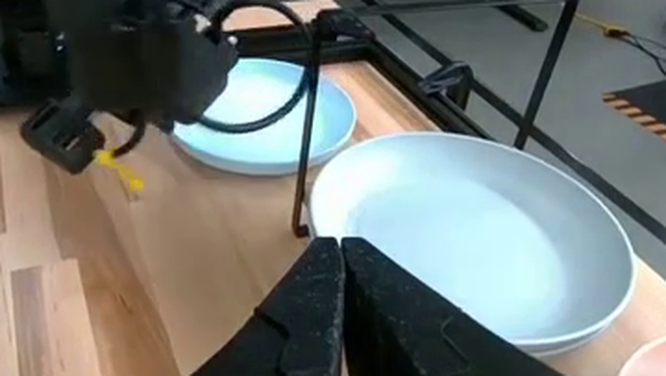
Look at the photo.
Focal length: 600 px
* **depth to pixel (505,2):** 298.8 centimeters
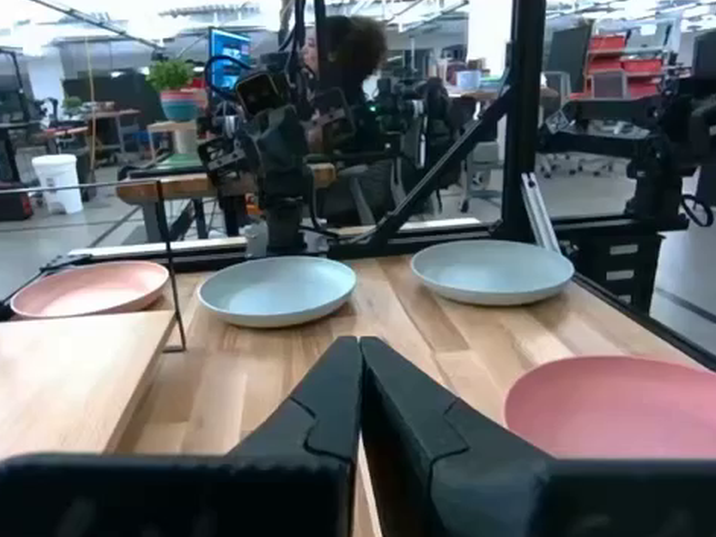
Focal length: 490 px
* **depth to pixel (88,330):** 46.9 centimeters
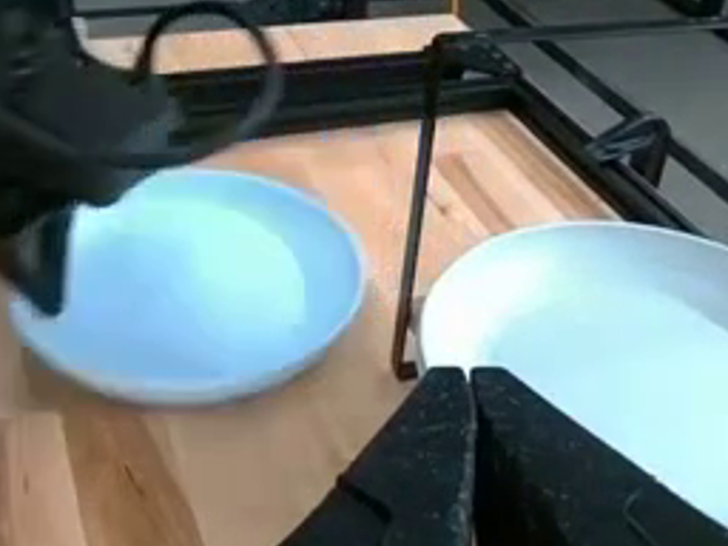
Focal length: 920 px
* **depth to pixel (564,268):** 42.7 centimeters
